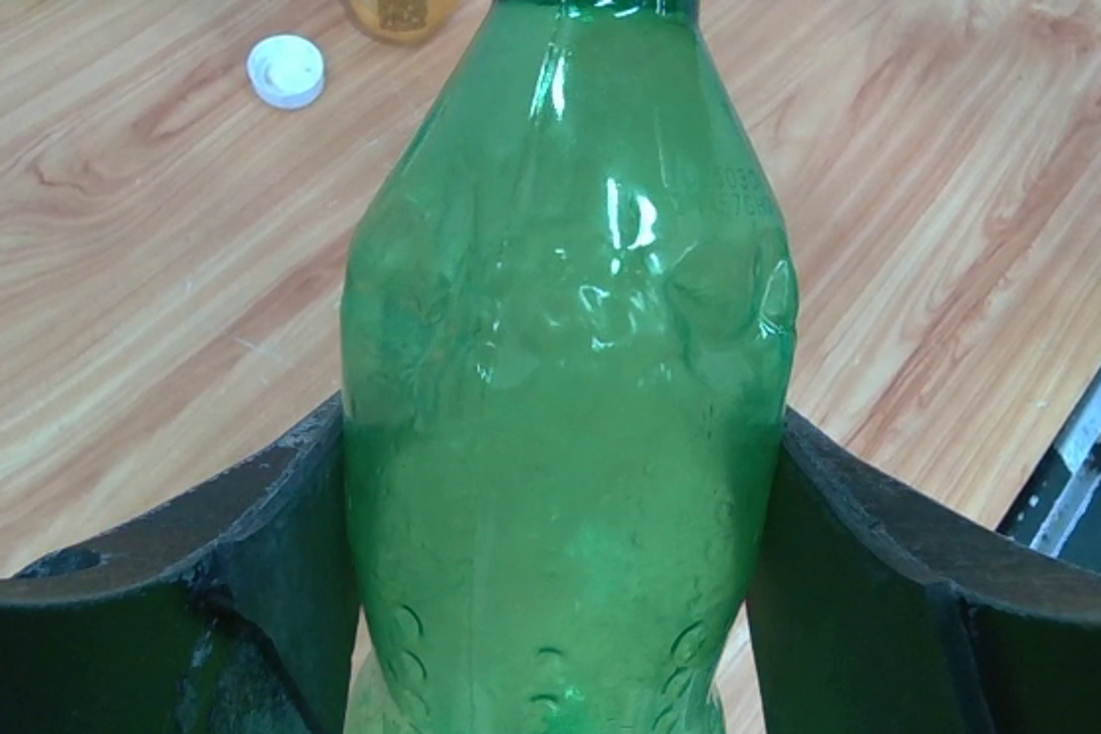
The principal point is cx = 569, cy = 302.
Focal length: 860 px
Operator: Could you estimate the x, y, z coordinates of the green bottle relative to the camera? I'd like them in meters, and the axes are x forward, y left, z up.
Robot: (0.092, 0.000, -0.001)
